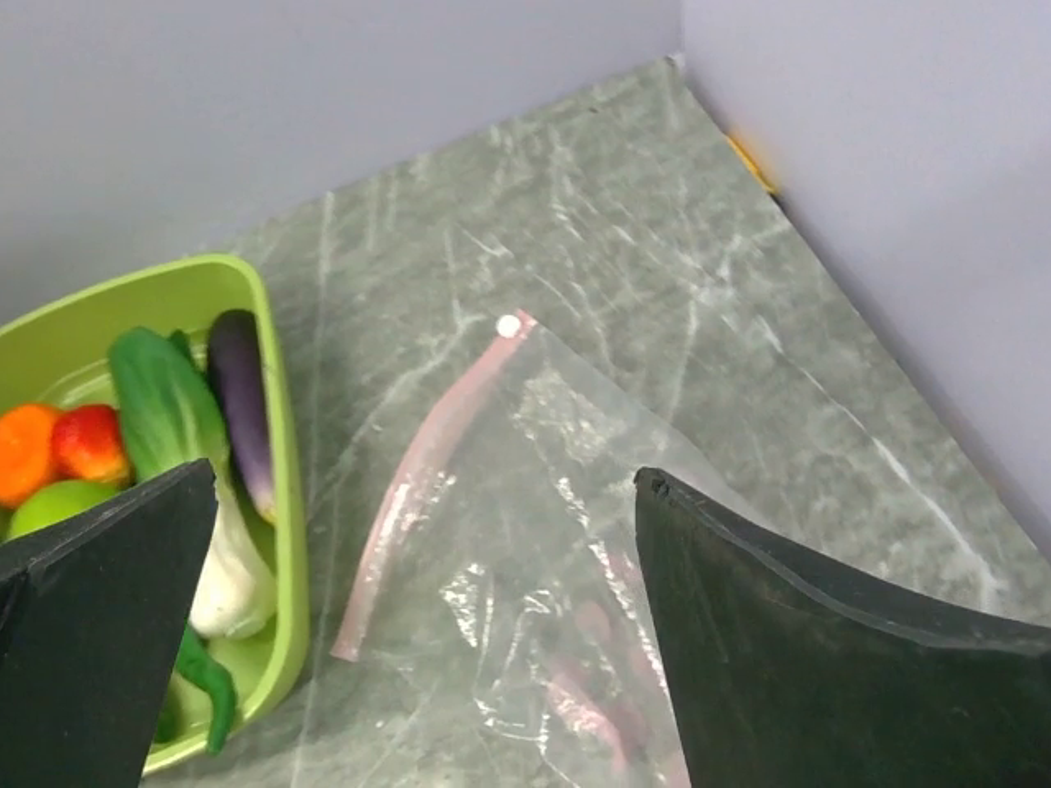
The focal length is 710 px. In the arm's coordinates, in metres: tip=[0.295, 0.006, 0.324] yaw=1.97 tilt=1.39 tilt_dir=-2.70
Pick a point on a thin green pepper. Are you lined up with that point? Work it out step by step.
Thin green pepper: at (204, 672)
Going straight down, the gripper lands at: (584, 679)
Offset right in the picture ≈ -0.203 m
Offset up in the picture ≈ 0.001 m
Picture right, in the arm's axes = (cos(yaw), sin(yaw)) = (cos(1.97), sin(1.97)) = (-0.389, 0.921)
Picture up, in the arm's axes = (-sin(yaw), cos(yaw)) = (-0.921, -0.389)
Move = offset right · picture right + offset up · picture up = -0.203 · (-0.389, 0.921) + 0.001 · (-0.921, -0.389) = (0.078, -0.187) m
New position = tip + move = (0.295, 0.006) + (0.078, -0.187) = (0.373, -0.181) m
Distance to move = √(0.078² + (-0.187)²) = 0.203 m
Lined up (within 0.02 m)? 0.203 ≥ 0.02, so no
